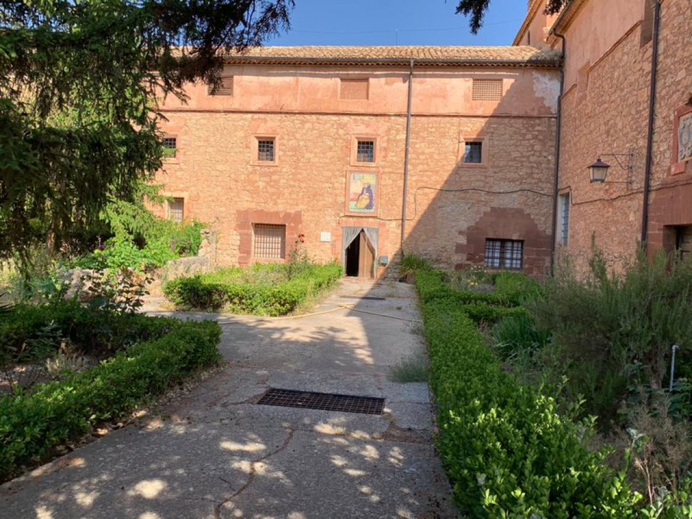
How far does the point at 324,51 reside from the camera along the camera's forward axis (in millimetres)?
17344

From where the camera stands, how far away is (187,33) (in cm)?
408

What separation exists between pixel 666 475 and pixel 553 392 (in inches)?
30.1

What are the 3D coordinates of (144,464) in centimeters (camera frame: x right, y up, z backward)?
(-128, -131, -324)

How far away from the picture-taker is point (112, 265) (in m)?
12.0

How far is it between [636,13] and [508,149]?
6756mm

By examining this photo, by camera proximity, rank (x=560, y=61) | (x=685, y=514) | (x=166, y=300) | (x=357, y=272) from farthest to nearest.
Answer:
(x=357, y=272) > (x=560, y=61) > (x=166, y=300) > (x=685, y=514)

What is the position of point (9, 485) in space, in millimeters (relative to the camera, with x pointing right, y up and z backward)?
(-1923, -1295, -2908)

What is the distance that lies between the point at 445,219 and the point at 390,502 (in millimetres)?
14446

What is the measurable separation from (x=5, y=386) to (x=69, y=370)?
877 millimetres

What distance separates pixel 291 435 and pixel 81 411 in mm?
1475

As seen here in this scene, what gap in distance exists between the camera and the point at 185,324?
592 centimetres

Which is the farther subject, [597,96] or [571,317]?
[597,96]

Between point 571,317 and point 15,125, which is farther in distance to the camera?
point 571,317

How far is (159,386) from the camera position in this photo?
4469 mm

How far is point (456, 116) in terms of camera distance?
16.7 metres

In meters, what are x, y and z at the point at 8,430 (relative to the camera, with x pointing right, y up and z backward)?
(-1.92, -0.98, -2.90)

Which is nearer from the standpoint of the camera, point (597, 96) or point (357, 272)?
point (597, 96)

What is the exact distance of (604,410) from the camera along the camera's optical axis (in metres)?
3.72

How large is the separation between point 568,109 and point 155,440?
49.0 feet

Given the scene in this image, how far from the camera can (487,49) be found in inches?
674

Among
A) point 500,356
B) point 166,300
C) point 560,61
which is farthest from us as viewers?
point 560,61

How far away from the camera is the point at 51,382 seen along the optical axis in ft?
12.2
